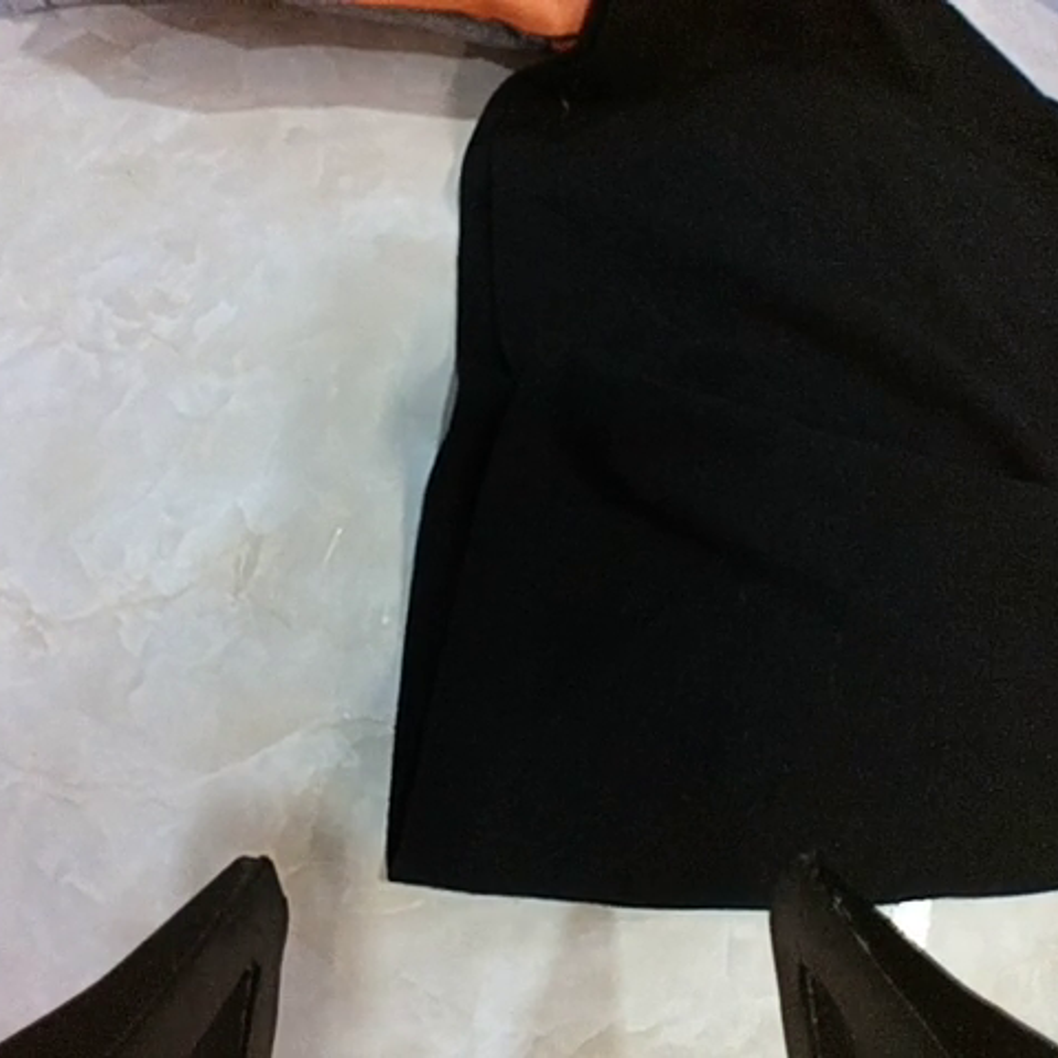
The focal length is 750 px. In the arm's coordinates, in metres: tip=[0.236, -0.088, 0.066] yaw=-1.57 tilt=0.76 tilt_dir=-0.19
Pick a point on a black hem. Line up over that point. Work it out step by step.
Black hem: pixel (708, 869)
Where the gripper would land: (476, 848)
Error right in the image ~ 0.054 m
Error up in the image ~ -0.007 m
Image right, in the arm's axes = (cos(yaw), sin(yaw)) = (cos(-1.57), sin(-1.57)) = (0.001, -1.000)
Image up, in the arm's axes = (-sin(yaw), cos(yaw)) = (1.000, 0.001)
Move = error right * image right + error up * image up = 0.054 * (0.001, -1.000) + (-0.007) * (1.000, 0.001) = (-0.007, -0.054) m
New position = tip + move = (0.236, -0.088) + (-0.007, -0.054) = (0.229, -0.142) m
Length of the move = sqrt((-0.007)**2 + (-0.054)**2) = 0.054 m
Already lined up (within 0.02 m)? 0.054 >= 0.02, so no
